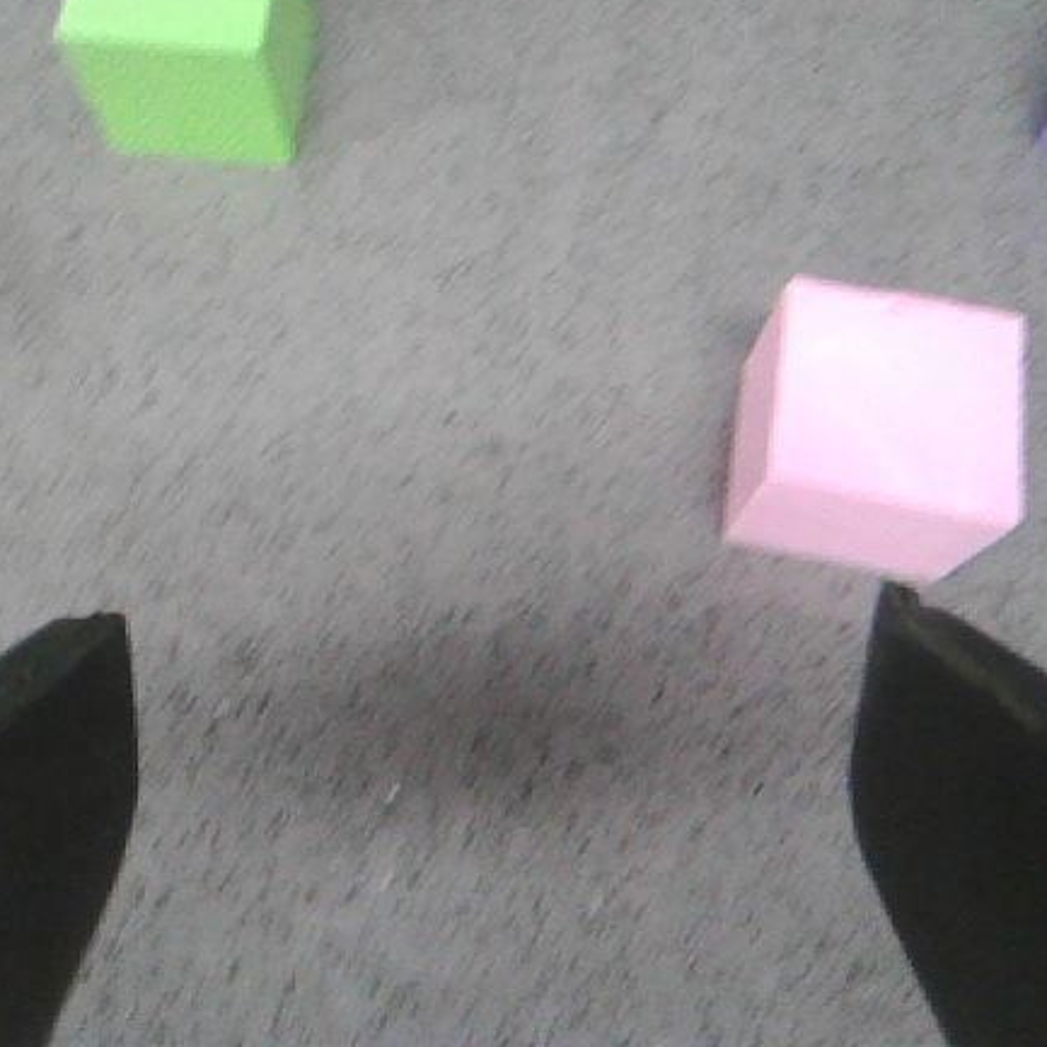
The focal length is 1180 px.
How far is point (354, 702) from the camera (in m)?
0.334
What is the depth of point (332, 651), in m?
0.339
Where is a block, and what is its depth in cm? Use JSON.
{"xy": [883, 412], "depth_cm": 30.4}
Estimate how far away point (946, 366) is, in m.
0.308
